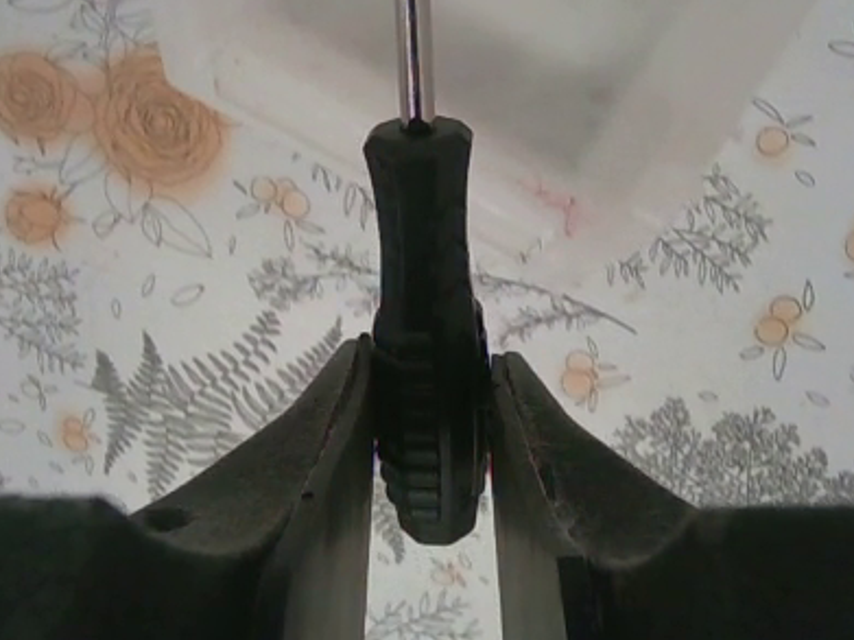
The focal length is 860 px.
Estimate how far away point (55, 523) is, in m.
0.04
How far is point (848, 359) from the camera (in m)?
0.26
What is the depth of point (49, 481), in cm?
31.5
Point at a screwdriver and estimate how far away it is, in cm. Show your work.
Position in the image: (429, 324)
Endpoints: (367, 141), (470, 137)
Size in pixels = sqrt((470 - 367)^2 + (141 - 137)^2) = 103 px
Physical size: about 1.5 cm
Depth = focal length * physical size / size in pixels = 860 * 1.5 / 103 = 12.5 cm
